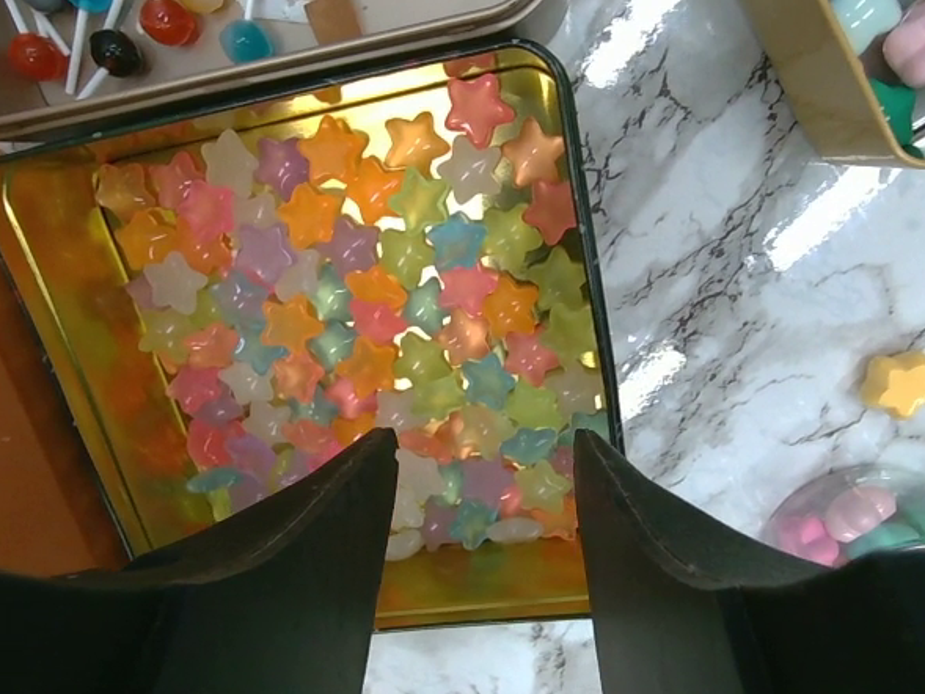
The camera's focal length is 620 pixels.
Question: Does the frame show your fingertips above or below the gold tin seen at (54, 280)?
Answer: Below.

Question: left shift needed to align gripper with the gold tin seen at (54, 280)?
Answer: Yes.

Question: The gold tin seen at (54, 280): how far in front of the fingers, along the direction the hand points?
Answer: 6.6 cm.

